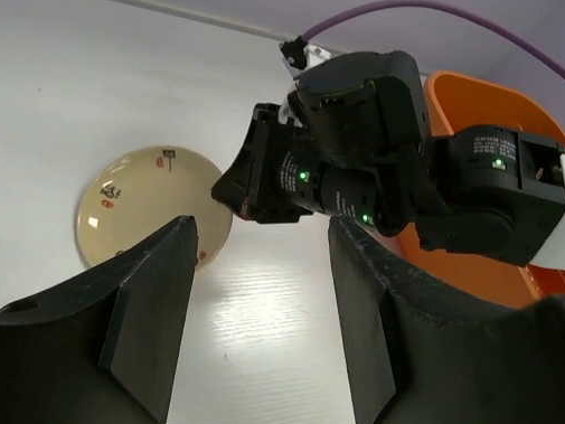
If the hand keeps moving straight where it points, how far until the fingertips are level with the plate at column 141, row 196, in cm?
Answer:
approximately 18.2 cm
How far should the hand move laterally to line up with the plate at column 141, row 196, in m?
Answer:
left by 0.133 m
